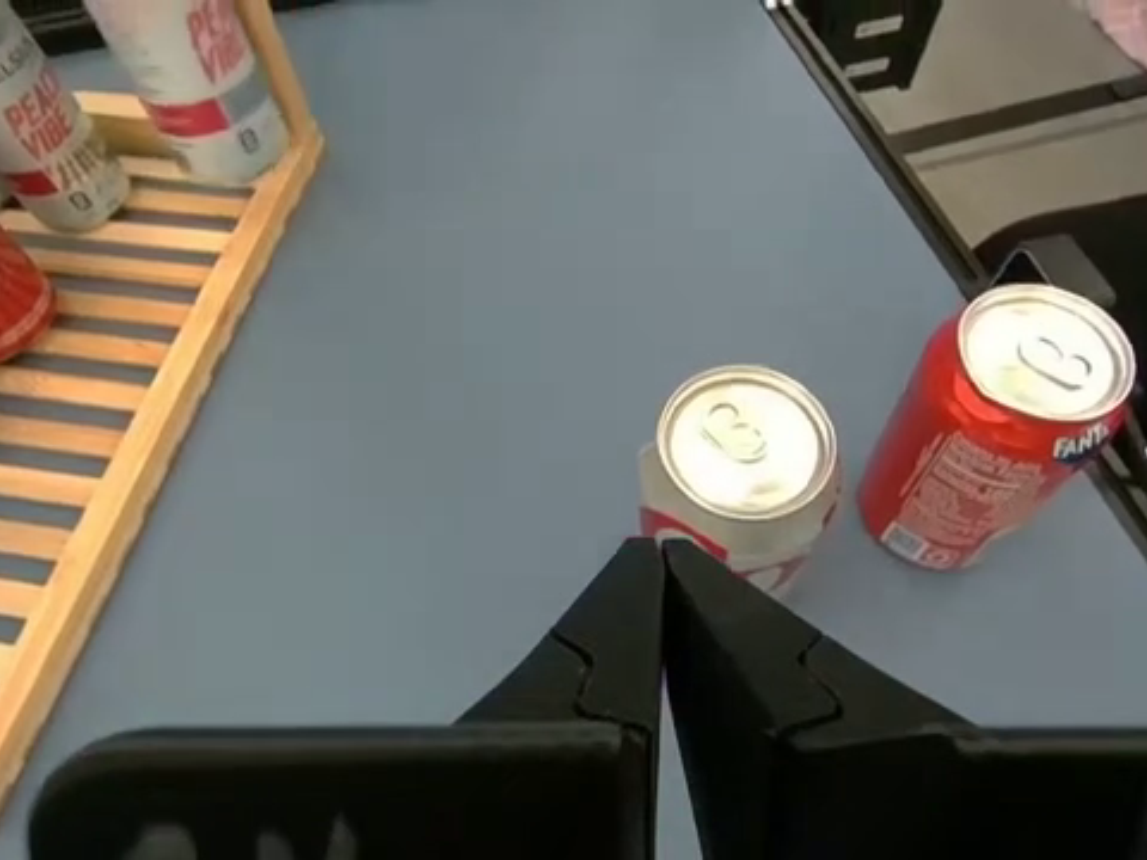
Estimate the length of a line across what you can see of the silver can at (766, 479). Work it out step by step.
Actual size ≈ 6.0 cm
Edges: (656, 426), (832, 511)
Size in pixels = √((832 - 656)² + (511 - 426)²) = 195 px
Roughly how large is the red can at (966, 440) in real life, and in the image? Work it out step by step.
Actual size ≈ 12.7 cm
Edges: (871, 536), (1101, 307)
Size in pixels = √((1101 - 871)² + (536 - 307)²) = 325 px
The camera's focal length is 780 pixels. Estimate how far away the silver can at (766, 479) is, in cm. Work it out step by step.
Depth = focal length × actual size / size in pixels = 780 × 6.0 / 195 = 24.0 cm
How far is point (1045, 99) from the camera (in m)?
1.862
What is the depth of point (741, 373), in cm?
24.5
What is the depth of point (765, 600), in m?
0.083
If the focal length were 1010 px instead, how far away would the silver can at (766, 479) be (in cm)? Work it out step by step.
Depth = focal length × actual size / size in pixels = 1010 × 6.0 / 195 = 31.1 cm
